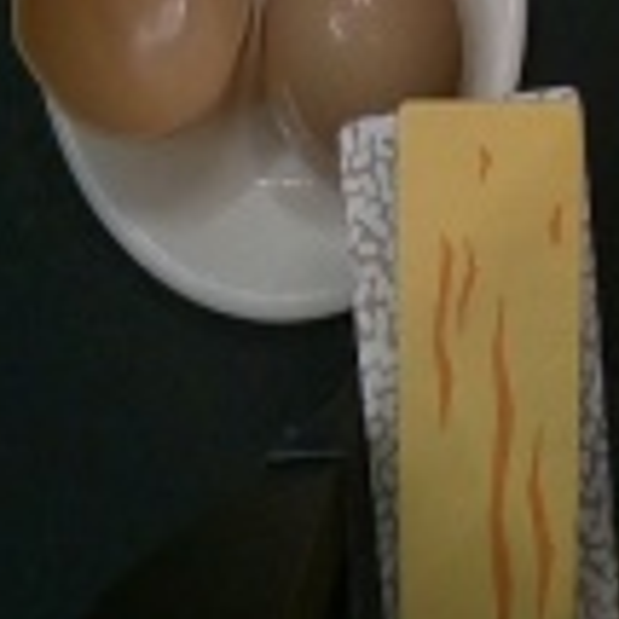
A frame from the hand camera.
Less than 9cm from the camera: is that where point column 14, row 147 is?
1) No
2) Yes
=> 1
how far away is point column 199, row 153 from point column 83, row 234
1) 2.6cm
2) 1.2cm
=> 1
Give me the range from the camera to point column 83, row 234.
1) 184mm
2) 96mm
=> 1
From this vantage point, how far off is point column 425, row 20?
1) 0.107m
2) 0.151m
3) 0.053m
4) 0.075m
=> 2
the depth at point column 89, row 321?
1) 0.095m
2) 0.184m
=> 2
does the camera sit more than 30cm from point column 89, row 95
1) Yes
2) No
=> 2
